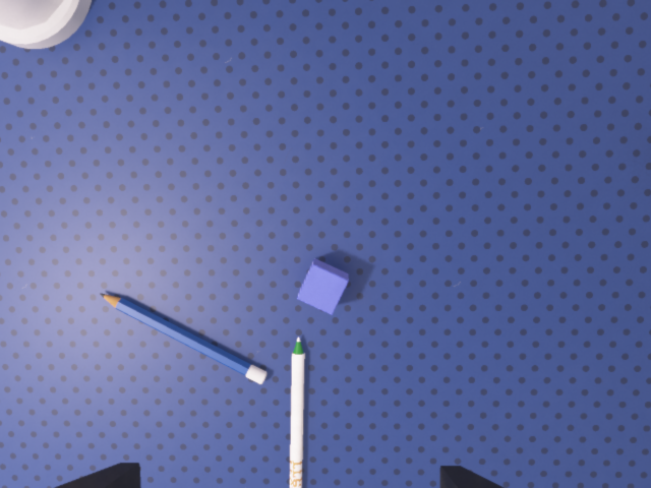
depth of the block at column 322, row 287: 0.404 metres.
camera-to-pen at column 297, row 416 distance: 0.435 metres.
d(the pen at column 297, row 416, pixel column 66, row 166): 0.254 metres.
